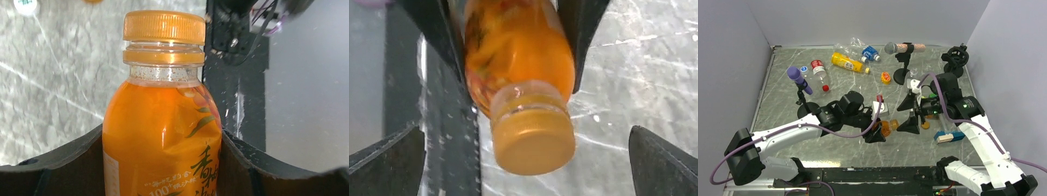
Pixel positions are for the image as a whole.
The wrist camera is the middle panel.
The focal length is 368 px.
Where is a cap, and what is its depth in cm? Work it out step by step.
Pixel: (532, 140)
Opposite edges: (492, 138), (573, 131)
Apparent span = √((573 − 492)² + (138 − 131)²) = 81 px
Actual span ≈ 3.7 cm
Distance = focal length × actual span ÷ apparent span = 368 × 3.7 ÷ 81 = 16.8 cm
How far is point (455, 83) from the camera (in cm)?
44.1
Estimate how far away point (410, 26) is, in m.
0.471
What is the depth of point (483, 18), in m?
0.198
